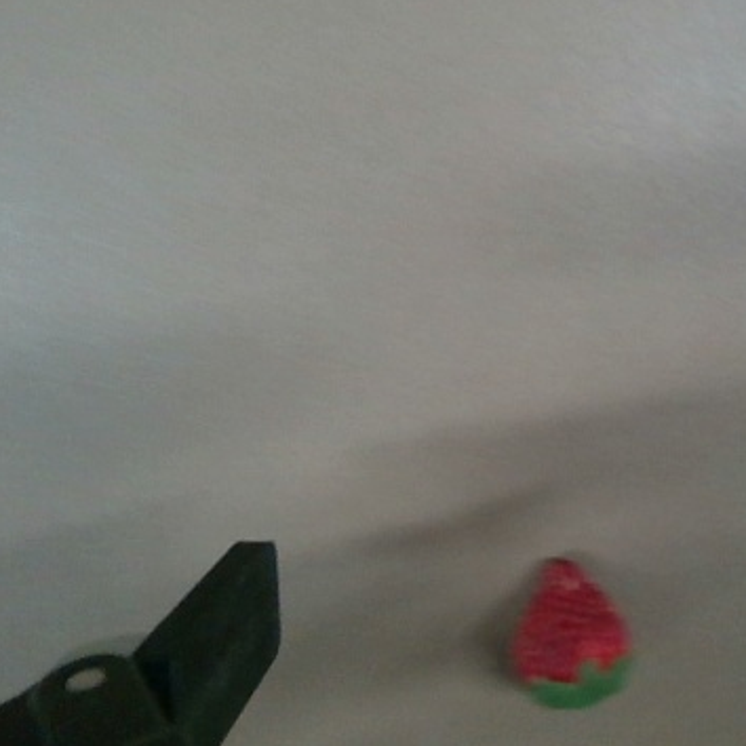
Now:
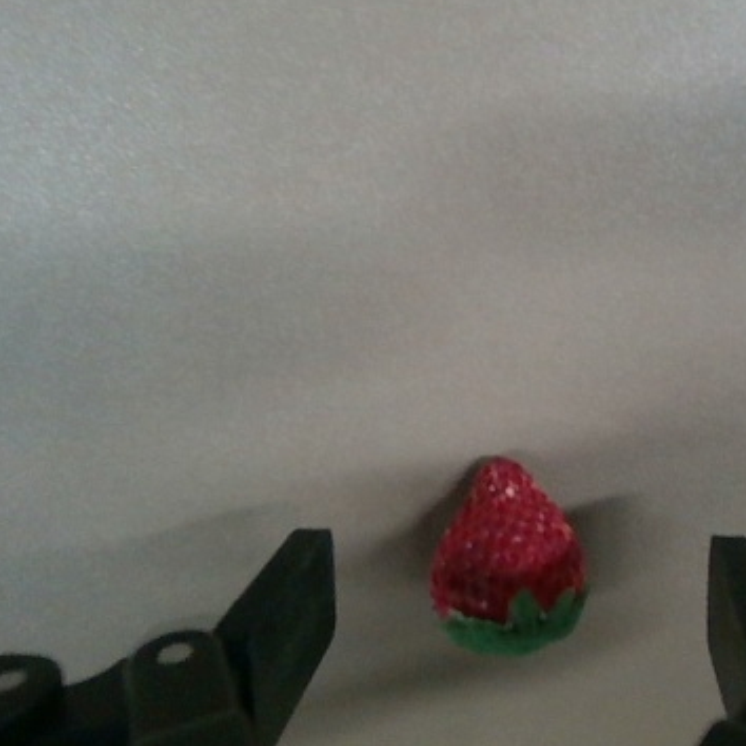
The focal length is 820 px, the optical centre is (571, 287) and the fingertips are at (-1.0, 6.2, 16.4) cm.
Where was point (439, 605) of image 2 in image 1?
[519, 673]
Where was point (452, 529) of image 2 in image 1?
[526, 615]
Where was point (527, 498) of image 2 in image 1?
[585, 589]
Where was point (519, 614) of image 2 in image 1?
[585, 675]
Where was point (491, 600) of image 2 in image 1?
[561, 668]
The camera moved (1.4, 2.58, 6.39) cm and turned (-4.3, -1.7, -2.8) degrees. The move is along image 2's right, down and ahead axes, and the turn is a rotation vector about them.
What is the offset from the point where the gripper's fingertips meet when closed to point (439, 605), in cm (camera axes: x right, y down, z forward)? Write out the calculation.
Match in image 1: (519, 673)
Lens distortion: small
Corrected for the turn = (519, 673) rotated by (4.3, 1.7, 2.8) degrees = (528, 597)
Shift in x = 528 - 439 = 89 px
Pixels from centre = 528 - 571 = -43 px
Depth = (focal length * move right - pixels from centre * move ahead) / shift = (820 * 1.4 - (-43) * 6.39) / 89 = (1148 - (-274.77)) / 89 = 1422.77 / 89 = 16.0 cm
Right of the camera = (x - centre x) * depth / focal length = (439 - 571) * 16.0 / 820 = -2.6 cm
Down from the camera = (y - centre y) * depth / focal length = (605 - 287) * 16.0 / 820 = 6.2 cm
From the fingertips = (right, down, depth) - fingertips = (-2.6, 6.2, 16.0) - (-1.0, 6.2, 16.4) = (-1.6, 0.0, -0.4) cm
Would closing now pinch that exact spot? yes
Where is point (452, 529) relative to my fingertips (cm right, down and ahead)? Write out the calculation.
Match in image 1: (526, 615)
Lens distortion: small
Corrected for the turn = (526, 615) rotated by (4.3, 1.7, 2.8) degrees = (537, 543)
Shift in x = 537 - 452 = 85 px
Pixels from centre = 537 - 571 = -34 px
Depth = (focal length * move right - pixels from centre * move ahead) / shift = (820 * 1.4 - (-34) * 6.39) / 85 = (1148 - (-217.26)) / 85 = 1365.26 / 85 = 16.1 cm
Right of the camera = (x - centre x) * depth / focal length = (452 - 571) * 16.1 / 820 = -2.3 cm
Down from the camera = (y - centre y) * depth / focal length = (529 - 287) * 16.1 / 820 = 4.8 cm
From the fingertips = (right, down, depth) - fingertips = (-2.3, 4.8, 16.1) - (-1.0, 6.2, 16.4) = (-1.3, -1.4, -0.3) cm
Would closing now pinch that exact spot? maybe
